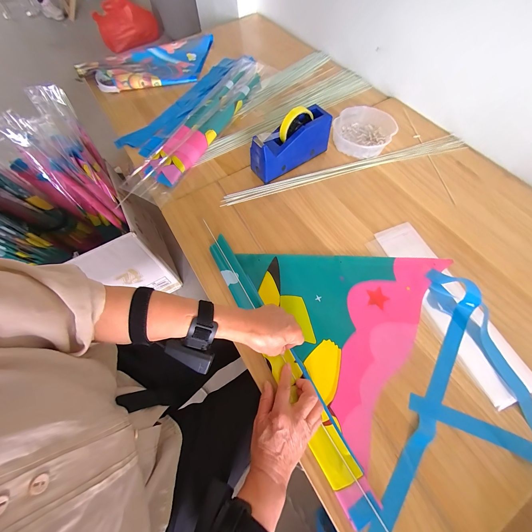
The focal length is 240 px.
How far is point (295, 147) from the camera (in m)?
0.542
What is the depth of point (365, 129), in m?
0.617
